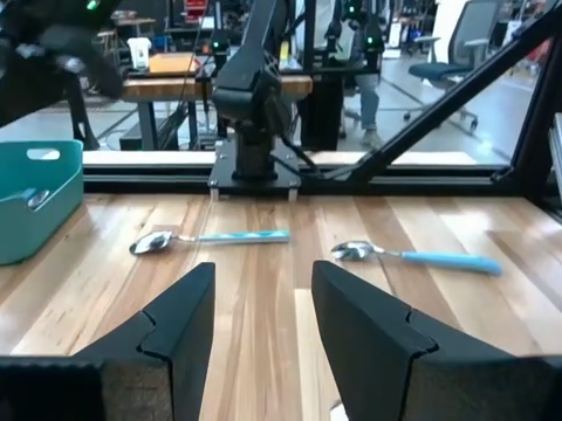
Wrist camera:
With pixel x growing to the right, is the light blue-green handle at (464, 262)'s x-coordinate smaller or larger than the gripper's in the camera image? -> larger
Which vertical edge of the frame is not the closest one to the light blue-green handle, left or right? -> left
